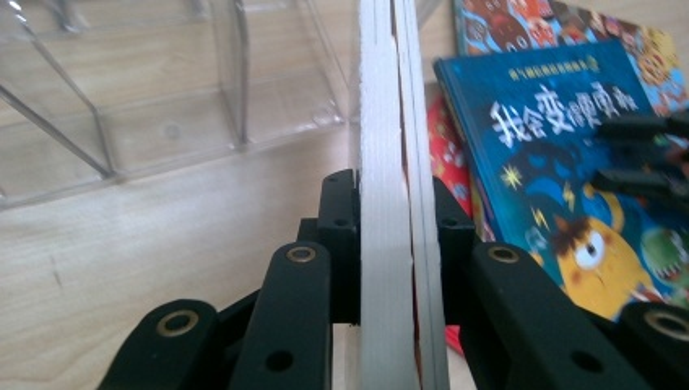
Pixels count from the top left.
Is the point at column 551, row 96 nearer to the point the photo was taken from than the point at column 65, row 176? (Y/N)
N.
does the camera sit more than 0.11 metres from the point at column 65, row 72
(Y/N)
Y.
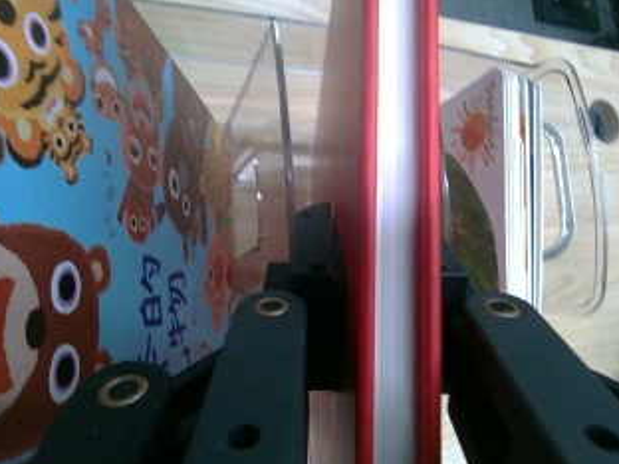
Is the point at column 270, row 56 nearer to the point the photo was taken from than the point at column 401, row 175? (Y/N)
N.
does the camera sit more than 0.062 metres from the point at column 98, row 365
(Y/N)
Y.
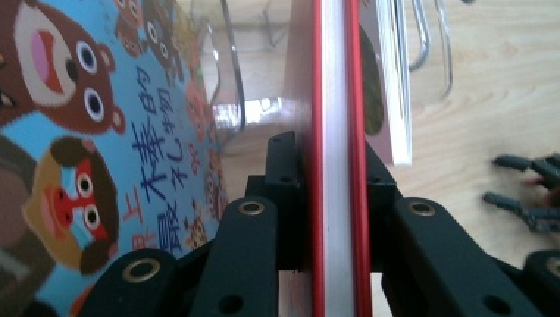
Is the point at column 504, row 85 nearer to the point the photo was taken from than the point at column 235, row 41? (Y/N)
N.
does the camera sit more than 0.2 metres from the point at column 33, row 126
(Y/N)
N.
